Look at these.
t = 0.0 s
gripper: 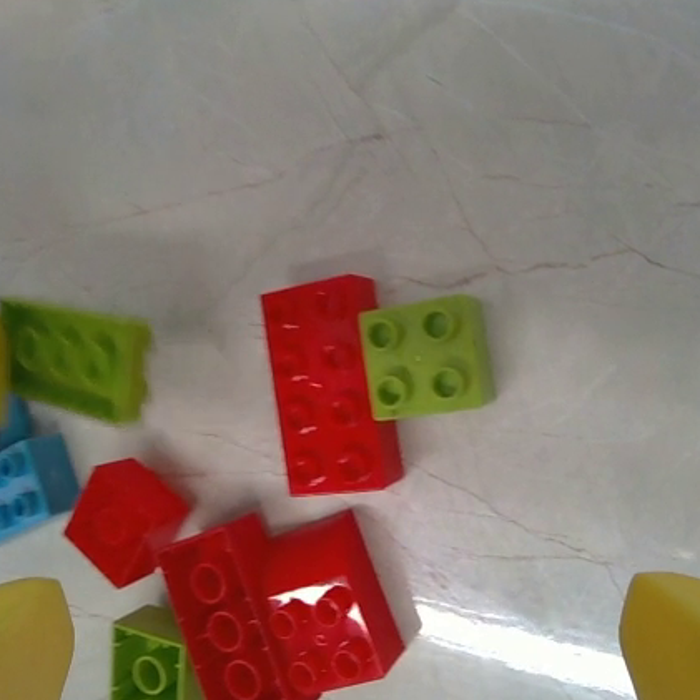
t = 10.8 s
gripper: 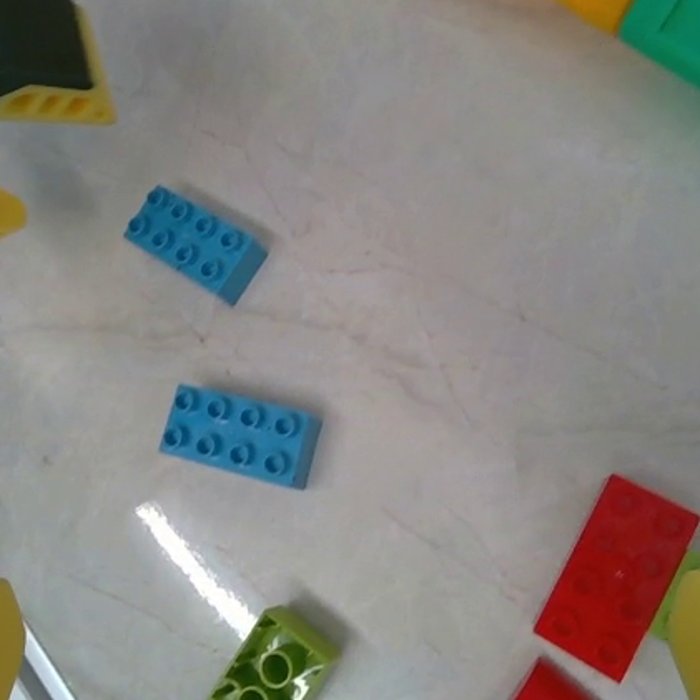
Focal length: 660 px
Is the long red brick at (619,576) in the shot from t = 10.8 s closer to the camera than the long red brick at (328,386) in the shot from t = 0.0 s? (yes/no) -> no
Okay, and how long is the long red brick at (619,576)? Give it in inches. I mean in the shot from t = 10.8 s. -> 2.5
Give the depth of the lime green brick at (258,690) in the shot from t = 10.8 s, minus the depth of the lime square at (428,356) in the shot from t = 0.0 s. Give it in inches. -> 2.5
